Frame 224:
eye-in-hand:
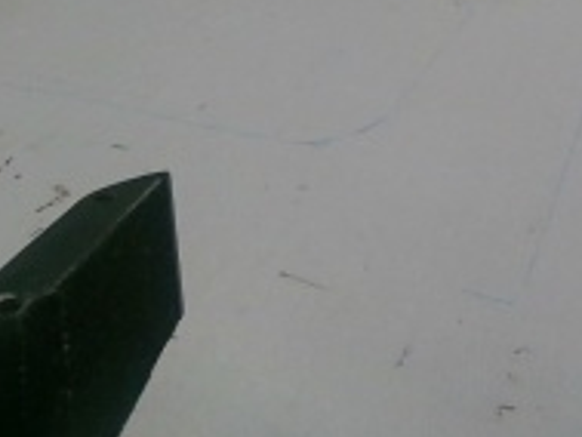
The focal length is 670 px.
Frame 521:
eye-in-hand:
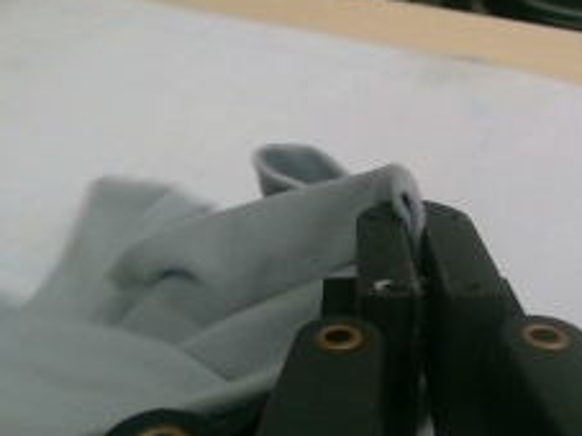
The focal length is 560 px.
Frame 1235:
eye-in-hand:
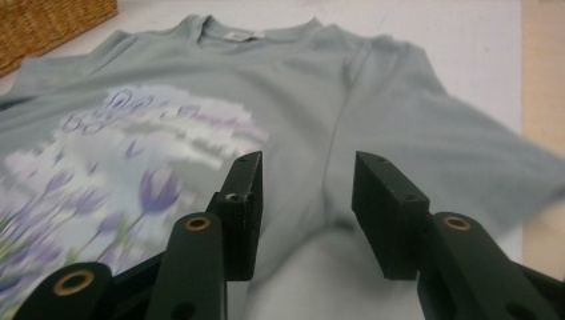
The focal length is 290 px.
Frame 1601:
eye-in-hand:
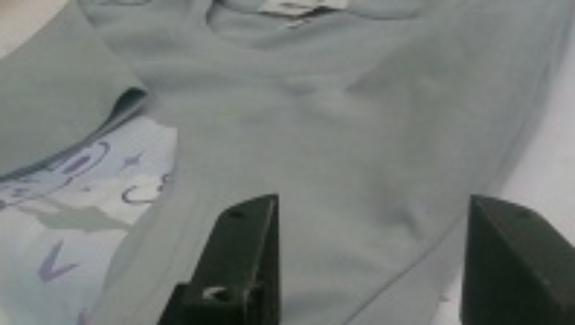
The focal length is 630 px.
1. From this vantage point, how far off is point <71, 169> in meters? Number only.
0.294
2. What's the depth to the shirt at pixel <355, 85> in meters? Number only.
0.265
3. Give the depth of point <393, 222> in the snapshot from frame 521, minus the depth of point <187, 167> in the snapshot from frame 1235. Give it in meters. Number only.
-0.101
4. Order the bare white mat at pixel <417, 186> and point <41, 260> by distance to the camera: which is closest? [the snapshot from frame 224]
point <41, 260>
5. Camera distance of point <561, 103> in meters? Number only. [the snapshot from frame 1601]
0.234
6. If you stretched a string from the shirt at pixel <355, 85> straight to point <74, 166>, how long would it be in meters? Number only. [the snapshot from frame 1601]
0.134
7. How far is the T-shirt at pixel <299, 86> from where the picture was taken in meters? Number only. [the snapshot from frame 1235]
0.258
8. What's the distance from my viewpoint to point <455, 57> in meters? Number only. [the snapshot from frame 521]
0.302
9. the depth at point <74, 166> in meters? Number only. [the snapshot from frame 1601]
0.295
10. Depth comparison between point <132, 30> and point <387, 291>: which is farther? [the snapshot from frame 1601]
point <132, 30>
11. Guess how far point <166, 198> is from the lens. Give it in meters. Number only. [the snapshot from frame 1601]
0.247
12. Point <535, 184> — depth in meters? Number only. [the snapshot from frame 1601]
0.205
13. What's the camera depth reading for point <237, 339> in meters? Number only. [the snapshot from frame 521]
0.179
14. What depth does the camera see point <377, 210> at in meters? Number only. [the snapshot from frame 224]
0.213
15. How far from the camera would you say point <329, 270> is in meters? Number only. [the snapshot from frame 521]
0.169
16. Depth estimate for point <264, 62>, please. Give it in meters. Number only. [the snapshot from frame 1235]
0.299
